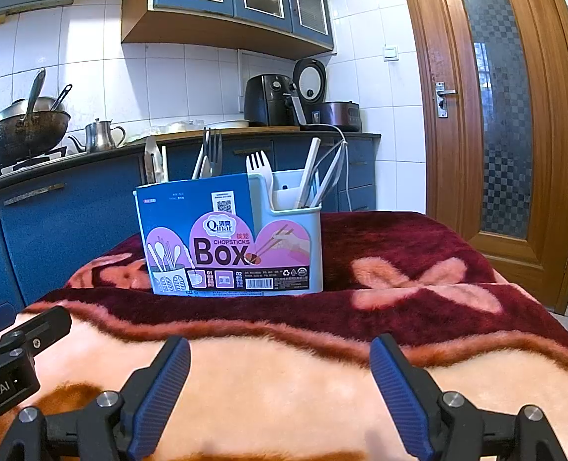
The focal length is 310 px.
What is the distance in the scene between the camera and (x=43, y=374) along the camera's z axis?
0.164m

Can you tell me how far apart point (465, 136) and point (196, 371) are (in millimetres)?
1465

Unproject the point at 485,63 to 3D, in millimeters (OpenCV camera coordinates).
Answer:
(923, -798, 1012)

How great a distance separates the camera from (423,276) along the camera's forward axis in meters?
0.314

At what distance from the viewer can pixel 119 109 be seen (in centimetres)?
103.8

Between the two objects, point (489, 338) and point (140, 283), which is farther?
point (140, 283)

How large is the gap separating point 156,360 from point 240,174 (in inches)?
7.54

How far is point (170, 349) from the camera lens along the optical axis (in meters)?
0.095

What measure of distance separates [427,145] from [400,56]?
0.500 m

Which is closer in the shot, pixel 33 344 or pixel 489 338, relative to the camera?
pixel 33 344

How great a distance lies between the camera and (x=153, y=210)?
0.277 m

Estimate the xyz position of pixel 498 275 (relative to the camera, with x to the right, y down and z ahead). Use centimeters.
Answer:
(25.2, 4.6, 28.8)

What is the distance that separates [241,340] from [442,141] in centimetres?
142.6

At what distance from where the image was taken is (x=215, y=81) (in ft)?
4.417

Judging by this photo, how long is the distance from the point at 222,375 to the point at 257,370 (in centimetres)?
2.3

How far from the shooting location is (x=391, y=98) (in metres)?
1.411

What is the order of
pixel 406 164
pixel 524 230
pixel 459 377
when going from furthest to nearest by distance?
pixel 406 164
pixel 524 230
pixel 459 377

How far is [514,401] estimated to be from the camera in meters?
0.115

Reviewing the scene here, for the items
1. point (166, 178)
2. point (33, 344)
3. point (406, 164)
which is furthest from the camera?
point (406, 164)

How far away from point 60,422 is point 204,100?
1.474 m

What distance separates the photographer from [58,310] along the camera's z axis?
137mm

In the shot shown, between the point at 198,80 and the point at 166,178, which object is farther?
the point at 198,80

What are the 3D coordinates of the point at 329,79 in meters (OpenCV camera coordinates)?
(0.269, -0.894, 1.610)
